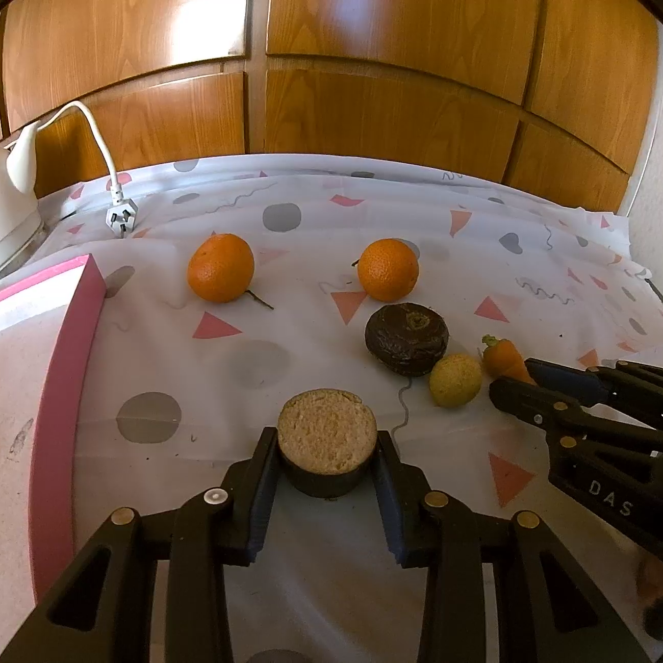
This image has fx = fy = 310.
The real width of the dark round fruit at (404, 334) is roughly 4 centimetres.
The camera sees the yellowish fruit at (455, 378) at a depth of 13 centimetres.
